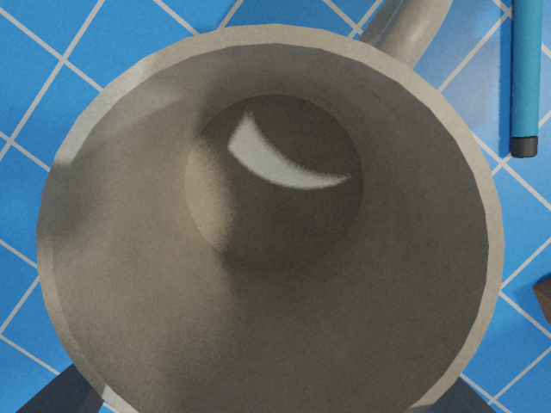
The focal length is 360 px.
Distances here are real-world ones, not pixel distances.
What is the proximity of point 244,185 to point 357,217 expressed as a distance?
5.5 cm

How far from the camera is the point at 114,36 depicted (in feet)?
0.523

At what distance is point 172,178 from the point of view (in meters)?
0.148

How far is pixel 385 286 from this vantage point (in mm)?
115

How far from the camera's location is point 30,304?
18.8 cm

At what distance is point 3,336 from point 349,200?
0.195 meters

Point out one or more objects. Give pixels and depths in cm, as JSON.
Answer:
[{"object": "mug", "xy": [273, 225], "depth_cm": 17.4}, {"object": "pen", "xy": [526, 77], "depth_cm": 15.4}]

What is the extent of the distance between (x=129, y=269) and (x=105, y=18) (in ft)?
0.391

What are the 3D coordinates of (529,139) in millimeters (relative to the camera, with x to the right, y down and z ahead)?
(111, -29, 159)

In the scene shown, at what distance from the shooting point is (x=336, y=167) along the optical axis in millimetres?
168

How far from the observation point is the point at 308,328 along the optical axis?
4.91 inches

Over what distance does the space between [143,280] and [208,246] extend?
0.065m

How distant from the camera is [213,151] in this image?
0.546 feet

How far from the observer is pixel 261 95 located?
16.1 centimetres

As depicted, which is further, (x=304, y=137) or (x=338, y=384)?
(x=304, y=137)

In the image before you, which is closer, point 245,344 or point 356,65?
point 356,65

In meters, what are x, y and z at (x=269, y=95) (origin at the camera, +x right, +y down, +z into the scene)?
(-0.003, -0.049, 0.161)

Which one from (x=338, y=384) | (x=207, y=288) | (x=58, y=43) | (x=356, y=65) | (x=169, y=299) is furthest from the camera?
(x=58, y=43)
